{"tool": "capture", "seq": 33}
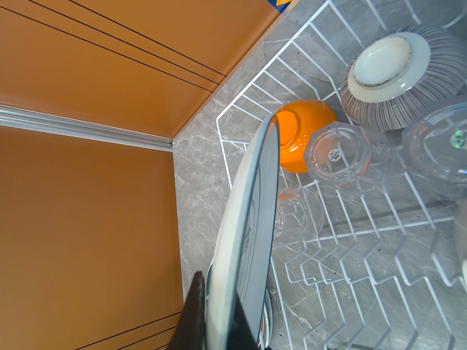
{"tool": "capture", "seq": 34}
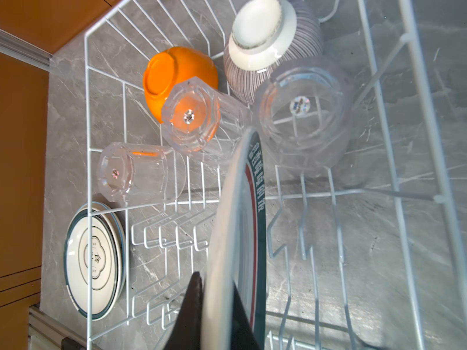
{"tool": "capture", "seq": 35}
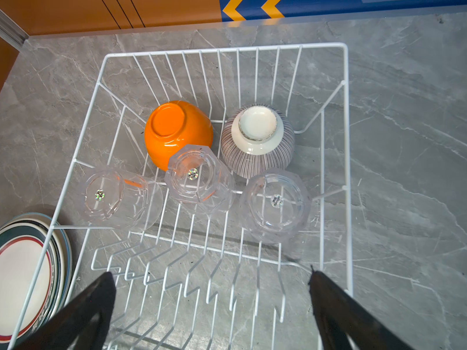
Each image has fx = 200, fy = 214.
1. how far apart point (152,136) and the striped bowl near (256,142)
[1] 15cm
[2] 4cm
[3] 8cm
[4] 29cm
[1]
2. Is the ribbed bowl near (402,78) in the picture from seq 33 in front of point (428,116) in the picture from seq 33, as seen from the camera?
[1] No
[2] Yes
[1]
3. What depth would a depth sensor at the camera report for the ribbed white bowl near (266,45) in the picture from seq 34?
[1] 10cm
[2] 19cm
[2]
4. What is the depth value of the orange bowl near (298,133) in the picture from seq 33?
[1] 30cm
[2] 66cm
[1]
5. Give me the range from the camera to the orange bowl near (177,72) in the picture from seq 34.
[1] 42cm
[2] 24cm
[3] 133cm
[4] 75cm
[2]
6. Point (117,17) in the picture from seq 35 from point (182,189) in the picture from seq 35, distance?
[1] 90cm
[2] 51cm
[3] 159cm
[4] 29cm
[2]
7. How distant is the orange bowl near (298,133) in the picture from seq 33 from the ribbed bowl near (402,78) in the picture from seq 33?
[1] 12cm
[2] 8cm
[1]
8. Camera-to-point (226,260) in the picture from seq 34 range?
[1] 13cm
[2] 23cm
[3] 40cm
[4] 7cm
[4]
